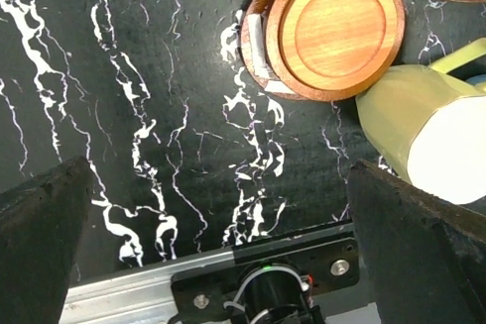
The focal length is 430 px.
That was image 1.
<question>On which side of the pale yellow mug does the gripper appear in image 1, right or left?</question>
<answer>left</answer>
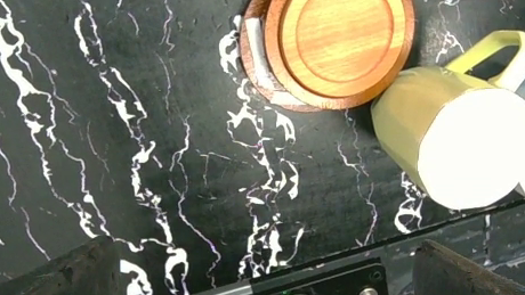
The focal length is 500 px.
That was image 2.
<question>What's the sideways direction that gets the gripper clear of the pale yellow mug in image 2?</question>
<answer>left</answer>
